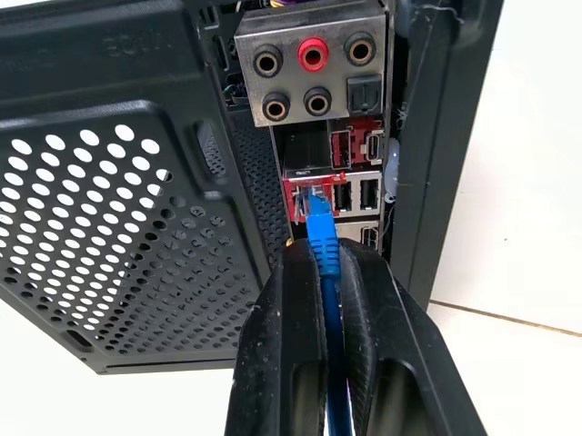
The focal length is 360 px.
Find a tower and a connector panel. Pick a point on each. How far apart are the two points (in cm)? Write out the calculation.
Tower: at (119, 135), depth ~ 10.0 cm
Connector panel: at (314, 69), depth ~ 9.1 cm
Gap in the image plane ~ 5.6 cm
Depth gap = 10.0 - 9.1 = 0.9 cm
Straight-line distance = sqrt(gap in the image plane**2 + depth gap**2) = sqrt(5.6**2 + 0.9**2) = 5.7 cm
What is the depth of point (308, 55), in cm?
9.1
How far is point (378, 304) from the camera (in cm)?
6.5
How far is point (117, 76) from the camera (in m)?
0.089
